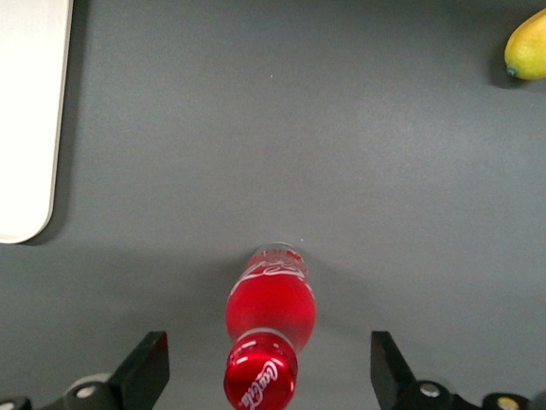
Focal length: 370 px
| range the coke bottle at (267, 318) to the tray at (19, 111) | 11.1 inches. |
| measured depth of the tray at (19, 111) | 12.2 inches. |
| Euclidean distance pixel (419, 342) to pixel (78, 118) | 13.8 inches. |
